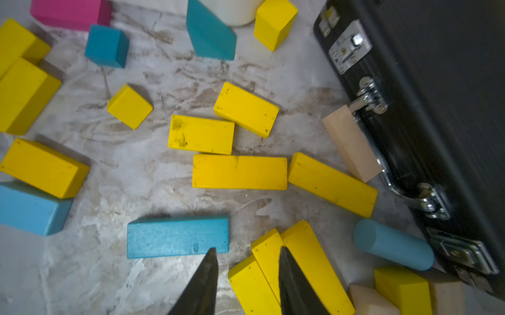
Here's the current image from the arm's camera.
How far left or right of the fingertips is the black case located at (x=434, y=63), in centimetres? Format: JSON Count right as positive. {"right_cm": 14.8}
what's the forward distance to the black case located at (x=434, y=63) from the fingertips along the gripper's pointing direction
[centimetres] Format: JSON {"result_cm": 9.7}
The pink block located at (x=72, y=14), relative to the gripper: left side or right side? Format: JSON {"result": "left"}
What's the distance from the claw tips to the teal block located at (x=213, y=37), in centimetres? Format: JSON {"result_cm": 17.8}
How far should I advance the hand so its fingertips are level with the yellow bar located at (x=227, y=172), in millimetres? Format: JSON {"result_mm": 81}
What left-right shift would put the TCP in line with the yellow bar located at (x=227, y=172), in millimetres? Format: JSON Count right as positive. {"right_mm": -22}
